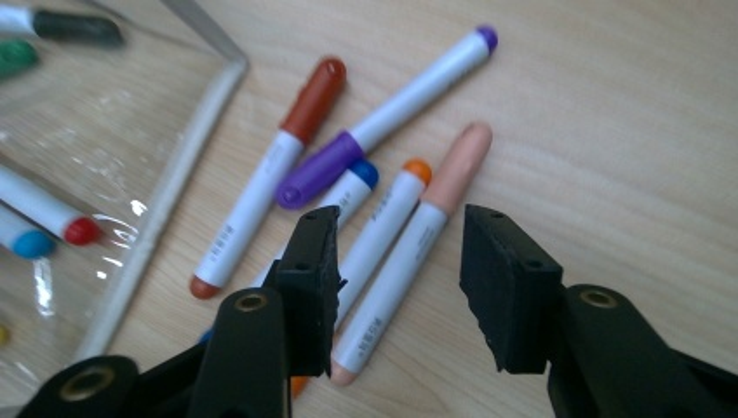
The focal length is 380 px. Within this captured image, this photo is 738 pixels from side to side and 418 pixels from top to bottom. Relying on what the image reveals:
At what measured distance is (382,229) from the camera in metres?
0.172

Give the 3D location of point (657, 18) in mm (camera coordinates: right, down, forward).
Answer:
(148, -97, 192)

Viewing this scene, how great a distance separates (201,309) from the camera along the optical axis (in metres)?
0.188

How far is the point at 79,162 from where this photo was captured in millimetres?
209

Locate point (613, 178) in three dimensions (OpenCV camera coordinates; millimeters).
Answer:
(117, -14, 180)

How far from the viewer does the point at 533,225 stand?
0.180 meters

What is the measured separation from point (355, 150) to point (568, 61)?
0.390ft

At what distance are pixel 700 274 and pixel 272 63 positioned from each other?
0.234m

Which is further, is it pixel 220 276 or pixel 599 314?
pixel 220 276

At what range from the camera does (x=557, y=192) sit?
18.1 centimetres

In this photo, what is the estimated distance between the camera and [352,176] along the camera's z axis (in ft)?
0.584

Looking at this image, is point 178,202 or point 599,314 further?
point 178,202

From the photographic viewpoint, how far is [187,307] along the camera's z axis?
189mm

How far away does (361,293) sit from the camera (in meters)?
0.178

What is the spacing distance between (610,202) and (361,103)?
0.430ft

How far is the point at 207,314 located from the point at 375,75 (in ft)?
0.491

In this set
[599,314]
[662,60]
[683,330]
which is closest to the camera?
[599,314]
